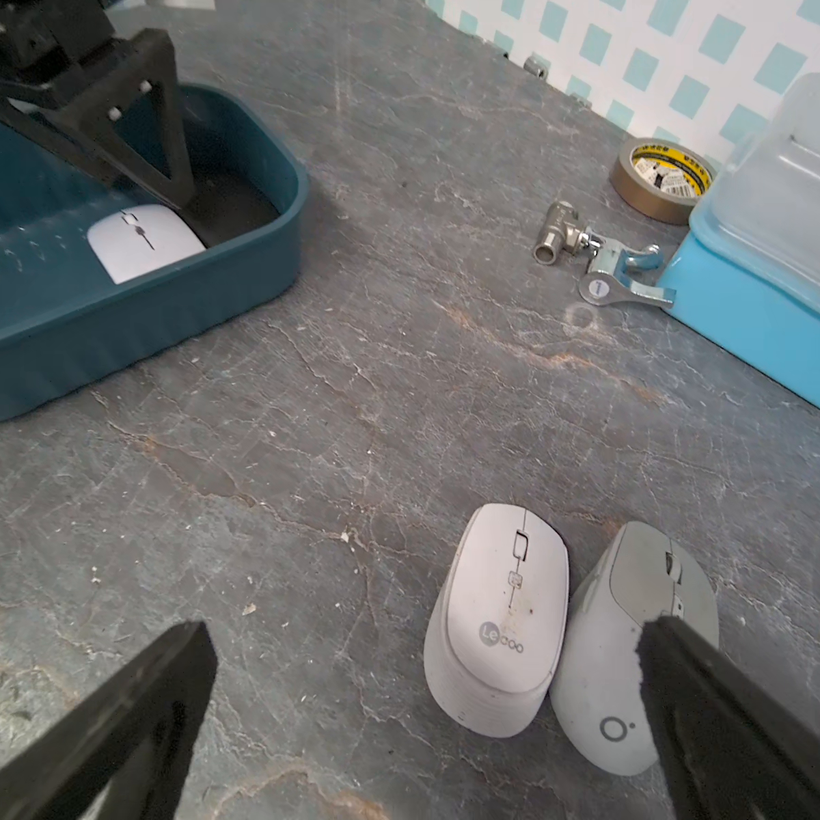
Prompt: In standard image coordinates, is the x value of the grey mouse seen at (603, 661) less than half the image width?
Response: no

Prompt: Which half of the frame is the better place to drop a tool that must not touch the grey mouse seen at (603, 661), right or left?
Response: left

